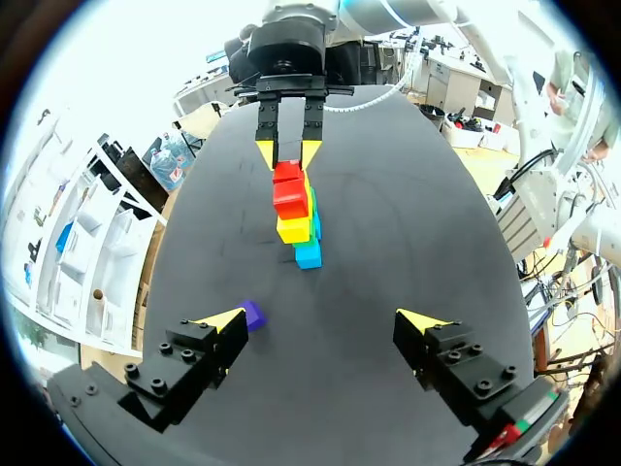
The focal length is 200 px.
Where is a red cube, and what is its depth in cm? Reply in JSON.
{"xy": [289, 193], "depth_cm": 20.1}
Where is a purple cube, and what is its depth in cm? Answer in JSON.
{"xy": [255, 319], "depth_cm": 22.9}
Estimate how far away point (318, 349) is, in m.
0.228
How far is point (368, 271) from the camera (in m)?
0.271
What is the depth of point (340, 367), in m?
0.213
